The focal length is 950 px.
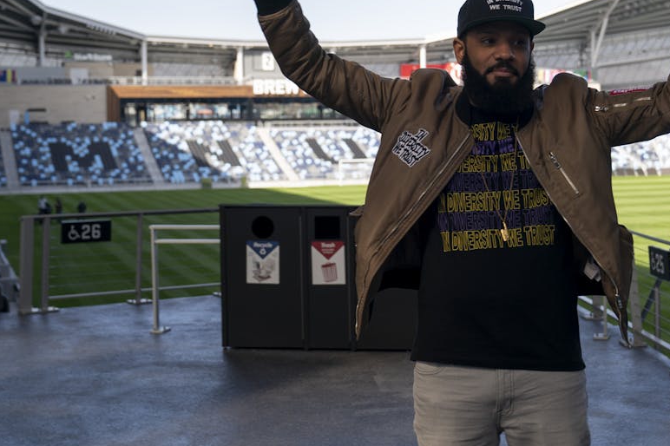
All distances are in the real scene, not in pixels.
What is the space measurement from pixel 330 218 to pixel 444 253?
555 cm

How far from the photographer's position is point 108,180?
179 ft

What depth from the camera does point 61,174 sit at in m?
55.1

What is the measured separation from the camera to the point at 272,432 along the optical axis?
639 centimetres

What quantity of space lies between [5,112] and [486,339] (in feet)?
236

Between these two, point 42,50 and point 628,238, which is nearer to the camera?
point 628,238

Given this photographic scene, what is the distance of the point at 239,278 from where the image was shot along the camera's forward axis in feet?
28.9

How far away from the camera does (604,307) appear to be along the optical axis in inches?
355

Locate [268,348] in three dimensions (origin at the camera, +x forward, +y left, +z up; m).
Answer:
(8.86, 0.59, -1.13)

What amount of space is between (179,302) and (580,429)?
29.7 ft

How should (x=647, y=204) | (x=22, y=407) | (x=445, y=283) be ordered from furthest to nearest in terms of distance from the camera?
(x=647, y=204) > (x=22, y=407) > (x=445, y=283)

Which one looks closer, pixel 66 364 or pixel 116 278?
pixel 66 364

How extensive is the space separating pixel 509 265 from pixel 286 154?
60.2 meters

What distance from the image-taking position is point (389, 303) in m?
8.31

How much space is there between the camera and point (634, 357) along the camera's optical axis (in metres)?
7.96

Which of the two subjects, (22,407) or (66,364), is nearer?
(22,407)

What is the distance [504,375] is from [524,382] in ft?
0.22

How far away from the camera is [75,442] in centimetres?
645

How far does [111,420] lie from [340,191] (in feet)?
134

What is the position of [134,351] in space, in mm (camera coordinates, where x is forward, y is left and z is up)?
(9069, 1803, -1163)

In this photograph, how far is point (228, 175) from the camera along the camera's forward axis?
57.0 metres

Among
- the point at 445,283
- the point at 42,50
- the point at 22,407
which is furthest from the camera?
the point at 42,50

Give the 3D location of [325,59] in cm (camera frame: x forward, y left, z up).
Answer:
(326, 3, 56)
